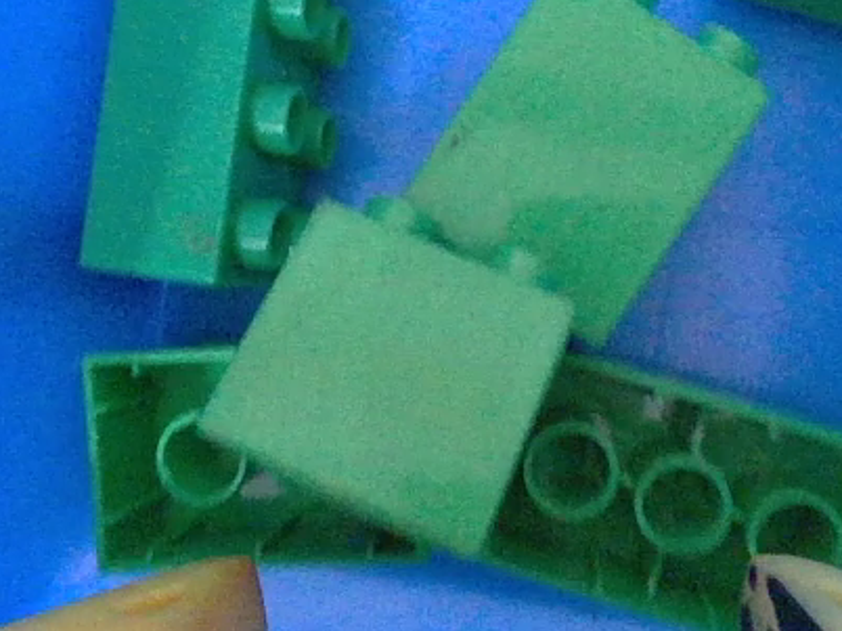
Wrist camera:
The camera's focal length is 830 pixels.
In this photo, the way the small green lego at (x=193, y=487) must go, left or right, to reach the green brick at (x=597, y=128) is right.
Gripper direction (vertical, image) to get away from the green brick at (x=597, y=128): down.
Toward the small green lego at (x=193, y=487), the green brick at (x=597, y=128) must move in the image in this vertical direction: down.
